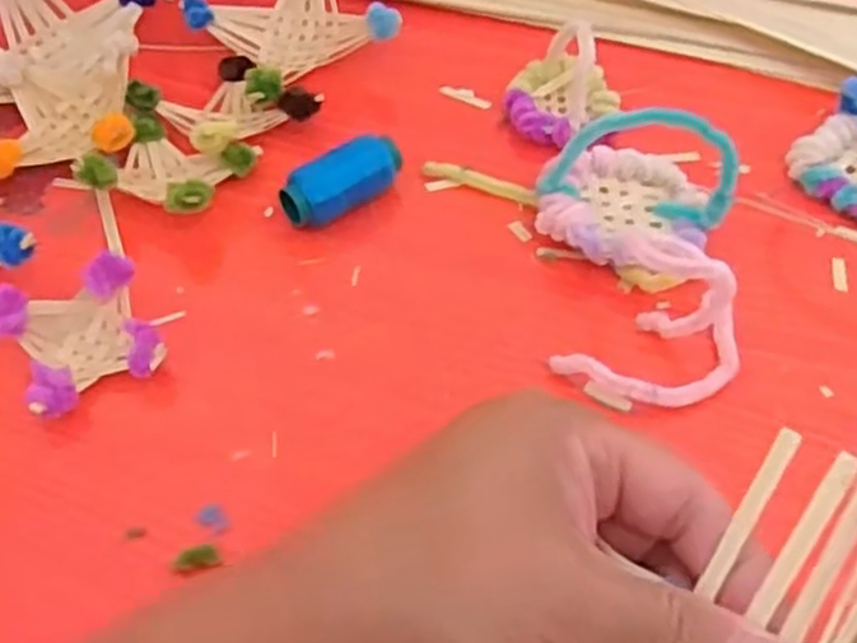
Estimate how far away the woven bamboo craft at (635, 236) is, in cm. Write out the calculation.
Edges: (630, 110), (628, 407)
Real size ≈ 11.5 cm
Size in the image = √((630 − 628)² + (407 − 110)²) = 297 px
Focal length ≈ 910 px
Depth = focal length × real size ÷ size in the image = 910 × 11.5 ÷ 297 = 35.2 cm
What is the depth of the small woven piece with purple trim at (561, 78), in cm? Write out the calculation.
Edges: (505, 121), (598, 60)
Real size ≈ 5.2 cm
Size in the image = √((598 − 505)² + (121 − 60)²) = 111 px
Depth = focal length × real size ÷ size in the image = 910 × 5.2 ÷ 111 = 42.6 cm
